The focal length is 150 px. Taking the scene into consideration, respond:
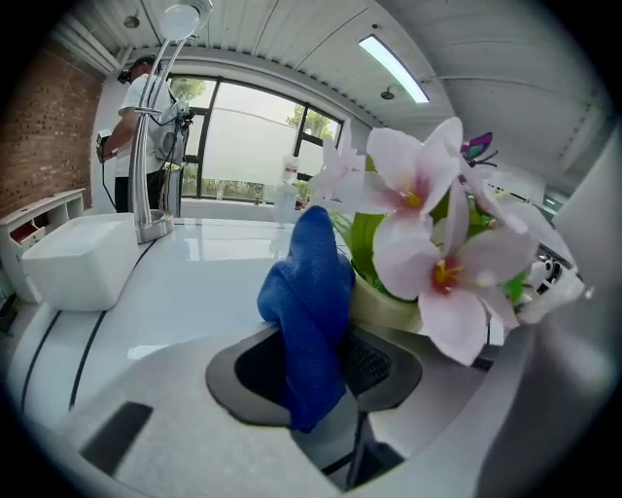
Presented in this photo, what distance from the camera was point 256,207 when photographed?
253.5cm

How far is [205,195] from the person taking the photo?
7.362ft

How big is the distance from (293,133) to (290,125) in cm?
17.2

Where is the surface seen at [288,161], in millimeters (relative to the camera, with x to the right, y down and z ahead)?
(-372, -1386, 2173)

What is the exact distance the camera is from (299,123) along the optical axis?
239.1 centimetres

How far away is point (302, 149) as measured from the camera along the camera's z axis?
270.3cm

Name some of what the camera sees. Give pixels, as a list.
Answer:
- cloth (308,312)
- tray (73,258)
- flower pot (389,304)

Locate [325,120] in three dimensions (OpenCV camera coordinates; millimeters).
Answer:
(300, -2729, 2561)

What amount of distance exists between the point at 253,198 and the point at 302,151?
1423mm

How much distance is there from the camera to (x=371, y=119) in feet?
8.50

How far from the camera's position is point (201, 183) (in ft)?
6.93

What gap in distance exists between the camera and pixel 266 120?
7.022 feet

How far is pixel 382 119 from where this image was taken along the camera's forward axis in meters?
2.53

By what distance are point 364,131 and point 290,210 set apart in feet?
8.65

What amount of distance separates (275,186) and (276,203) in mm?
579
